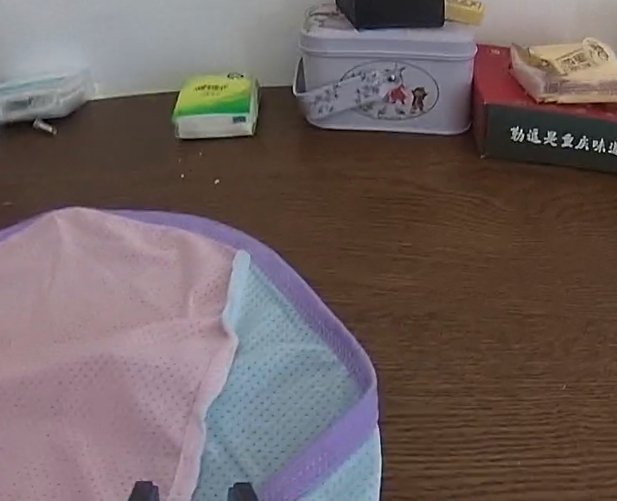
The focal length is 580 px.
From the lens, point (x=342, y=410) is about twenty centimetres away.
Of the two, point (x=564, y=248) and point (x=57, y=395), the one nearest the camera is point (x=57, y=395).
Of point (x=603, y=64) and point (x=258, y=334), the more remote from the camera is point (x=603, y=64).
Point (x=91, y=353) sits twenty-three centimetres from the camera.
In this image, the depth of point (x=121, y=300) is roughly twenty-five centimetres.
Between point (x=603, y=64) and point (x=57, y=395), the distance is thirty-five centimetres.
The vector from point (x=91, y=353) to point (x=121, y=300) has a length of three centimetres.
